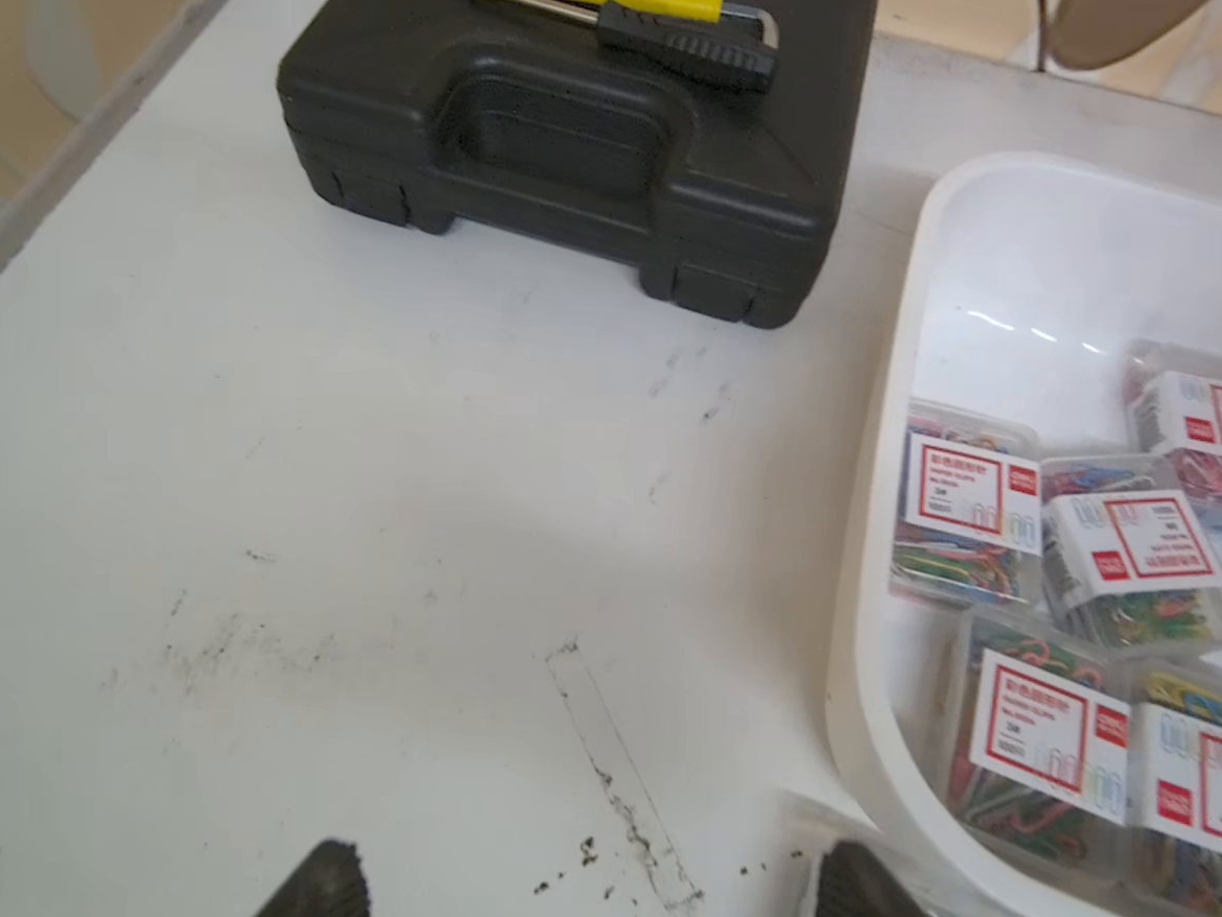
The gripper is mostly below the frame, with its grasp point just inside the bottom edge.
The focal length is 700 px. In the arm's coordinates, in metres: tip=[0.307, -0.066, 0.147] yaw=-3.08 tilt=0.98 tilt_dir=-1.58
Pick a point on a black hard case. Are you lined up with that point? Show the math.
Black hard case: pixel (461, 106)
Where the gripper would land if lowered vertically: (550, 891)
Gap right in the picture ≈ -0.048 m
Gap up in the picture ≈ 0.266 m
Picture right, in the arm's axes = (cos(yaw), sin(yaw)) = (cos(-3.08), sin(-3.08)) = (-0.998, -0.062)
Picture up, in the arm's axes = (-sin(yaw), cos(yaw)) = (0.062, -0.998)
Move = gap right · picture right + gap up · picture up = -0.048 · (-0.998, -0.062) + 0.266 · (0.062, -0.998) = (0.064, -0.262) m
Target = tip + move = (0.307, -0.066) + (0.064, -0.262) = (0.371, -0.328) m
Distance to move = √(0.064² + (-0.262)²) = 0.270 m
Lined up (within 0.02 m)? 0.270 ≥ 0.02, so no
